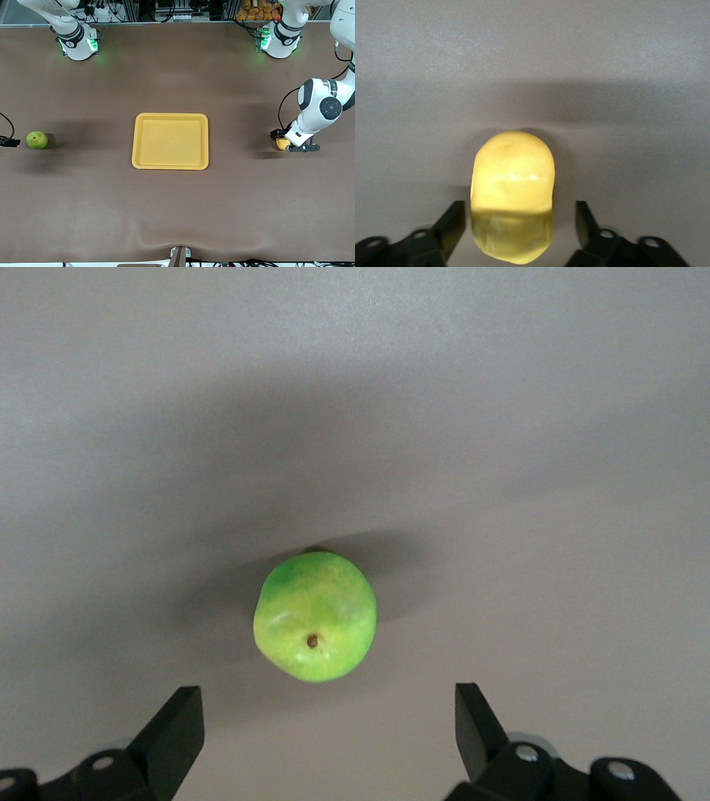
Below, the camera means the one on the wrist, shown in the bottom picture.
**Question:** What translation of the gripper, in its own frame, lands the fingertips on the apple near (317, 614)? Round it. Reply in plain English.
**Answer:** To get to the apple near (317, 614): 0.01 metres to the left, 0.00 metres up and 0.09 metres forward.

